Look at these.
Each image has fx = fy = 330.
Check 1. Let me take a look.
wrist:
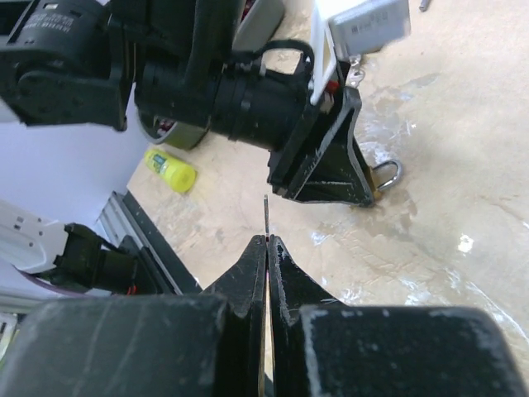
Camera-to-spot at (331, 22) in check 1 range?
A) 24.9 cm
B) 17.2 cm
B) 17.2 cm
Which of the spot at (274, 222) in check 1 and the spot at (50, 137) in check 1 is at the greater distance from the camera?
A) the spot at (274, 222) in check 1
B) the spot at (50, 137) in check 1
B) the spot at (50, 137) in check 1
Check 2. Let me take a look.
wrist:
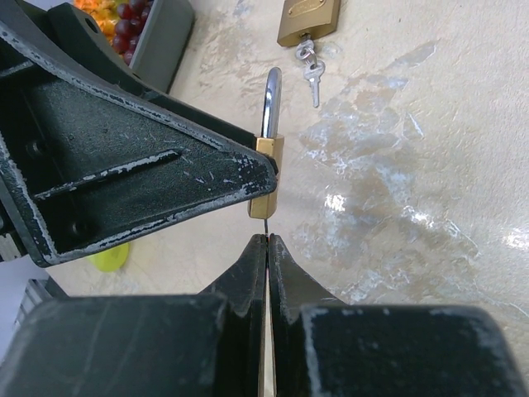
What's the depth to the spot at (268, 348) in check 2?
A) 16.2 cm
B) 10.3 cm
B) 10.3 cm
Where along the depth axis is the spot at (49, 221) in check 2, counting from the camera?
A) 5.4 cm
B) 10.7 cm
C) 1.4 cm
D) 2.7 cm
B) 10.7 cm
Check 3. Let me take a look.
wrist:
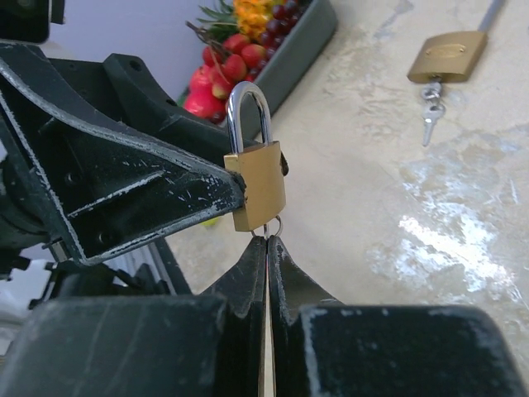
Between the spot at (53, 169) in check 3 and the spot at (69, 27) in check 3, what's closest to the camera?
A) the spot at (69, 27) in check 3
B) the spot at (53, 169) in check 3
B) the spot at (53, 169) in check 3
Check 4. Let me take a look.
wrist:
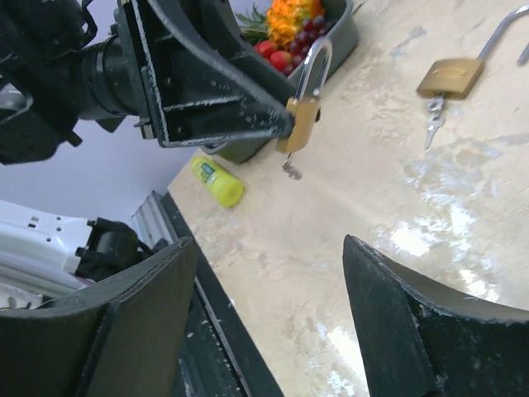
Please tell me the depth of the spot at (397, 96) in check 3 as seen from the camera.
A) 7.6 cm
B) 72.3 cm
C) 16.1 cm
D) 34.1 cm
D) 34.1 cm
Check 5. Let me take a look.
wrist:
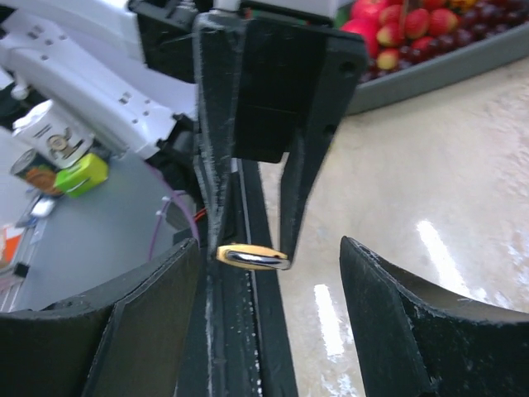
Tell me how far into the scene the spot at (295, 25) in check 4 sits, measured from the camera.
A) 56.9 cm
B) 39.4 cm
A) 56.9 cm
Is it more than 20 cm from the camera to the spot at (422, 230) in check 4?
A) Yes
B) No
A) Yes
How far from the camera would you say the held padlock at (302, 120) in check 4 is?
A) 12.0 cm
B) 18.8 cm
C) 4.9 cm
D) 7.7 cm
B) 18.8 cm
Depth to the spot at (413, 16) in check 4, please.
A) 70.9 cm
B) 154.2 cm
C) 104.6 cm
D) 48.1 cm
D) 48.1 cm
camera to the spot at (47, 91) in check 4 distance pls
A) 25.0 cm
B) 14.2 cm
A) 25.0 cm
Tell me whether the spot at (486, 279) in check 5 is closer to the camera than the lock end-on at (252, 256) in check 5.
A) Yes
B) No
B) No
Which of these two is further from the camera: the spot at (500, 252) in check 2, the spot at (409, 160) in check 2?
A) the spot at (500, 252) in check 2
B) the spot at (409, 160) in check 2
B) the spot at (409, 160) in check 2
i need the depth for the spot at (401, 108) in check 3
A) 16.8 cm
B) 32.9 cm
B) 32.9 cm
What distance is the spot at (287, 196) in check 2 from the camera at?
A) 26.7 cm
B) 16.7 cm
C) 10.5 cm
A) 26.7 cm
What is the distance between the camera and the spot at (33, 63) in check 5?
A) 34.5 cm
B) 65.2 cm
A) 34.5 cm
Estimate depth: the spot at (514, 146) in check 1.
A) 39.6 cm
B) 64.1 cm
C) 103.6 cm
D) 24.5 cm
D) 24.5 cm
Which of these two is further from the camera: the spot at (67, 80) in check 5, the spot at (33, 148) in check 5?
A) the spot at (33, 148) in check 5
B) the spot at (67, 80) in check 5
A) the spot at (33, 148) in check 5
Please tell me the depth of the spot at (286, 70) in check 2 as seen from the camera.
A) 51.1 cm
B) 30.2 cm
B) 30.2 cm
